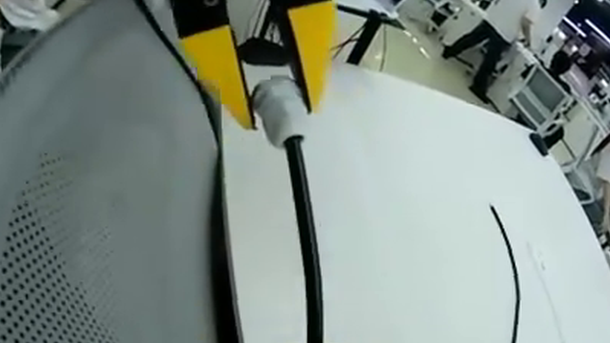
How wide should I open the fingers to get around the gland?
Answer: 1.8 centimeters
